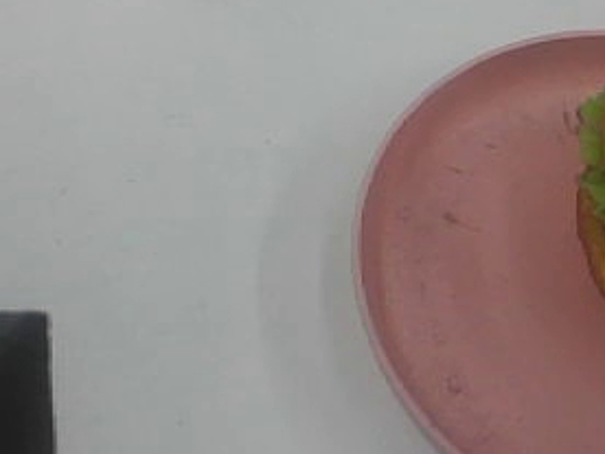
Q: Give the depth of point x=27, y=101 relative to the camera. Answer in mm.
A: Somewhere near 454 mm.
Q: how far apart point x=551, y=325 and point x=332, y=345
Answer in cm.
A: Estimated: 7.6 cm.
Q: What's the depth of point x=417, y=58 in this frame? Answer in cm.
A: The depth is 46.2 cm.
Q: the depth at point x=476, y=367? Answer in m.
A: Point x=476, y=367 sits about 0.369 m away.
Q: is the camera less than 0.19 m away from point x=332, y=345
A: No
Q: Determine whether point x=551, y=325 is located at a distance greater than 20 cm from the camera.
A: Yes
